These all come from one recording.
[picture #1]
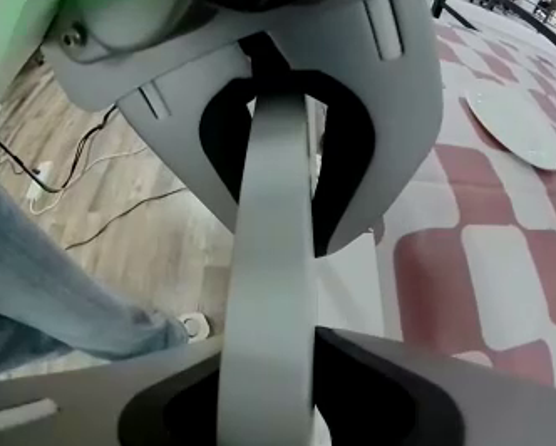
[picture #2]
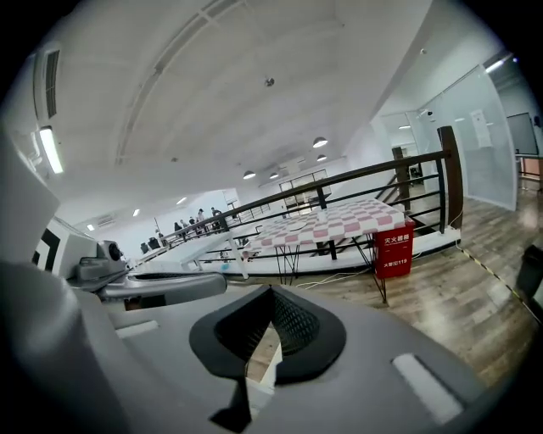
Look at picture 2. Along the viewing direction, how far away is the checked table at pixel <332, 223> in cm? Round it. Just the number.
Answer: 75
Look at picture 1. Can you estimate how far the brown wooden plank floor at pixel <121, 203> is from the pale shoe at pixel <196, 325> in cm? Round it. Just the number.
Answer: 62
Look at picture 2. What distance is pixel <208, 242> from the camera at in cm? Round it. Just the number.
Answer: 137
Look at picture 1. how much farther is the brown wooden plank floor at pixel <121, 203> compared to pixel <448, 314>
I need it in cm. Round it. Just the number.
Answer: 86
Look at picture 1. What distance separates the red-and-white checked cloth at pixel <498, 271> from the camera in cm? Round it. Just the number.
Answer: 15
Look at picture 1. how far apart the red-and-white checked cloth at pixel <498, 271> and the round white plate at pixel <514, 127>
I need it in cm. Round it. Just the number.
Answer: 19
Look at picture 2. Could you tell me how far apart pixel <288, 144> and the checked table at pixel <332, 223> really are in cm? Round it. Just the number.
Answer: 498
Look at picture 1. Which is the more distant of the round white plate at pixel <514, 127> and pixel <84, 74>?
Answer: round white plate at pixel <514, 127>
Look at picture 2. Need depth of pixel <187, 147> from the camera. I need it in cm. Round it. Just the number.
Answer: 319
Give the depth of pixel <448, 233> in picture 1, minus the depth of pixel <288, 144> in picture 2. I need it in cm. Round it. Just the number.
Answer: -452
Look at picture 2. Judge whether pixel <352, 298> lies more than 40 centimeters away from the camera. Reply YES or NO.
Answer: YES
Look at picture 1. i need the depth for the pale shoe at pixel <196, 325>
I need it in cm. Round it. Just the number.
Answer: 78
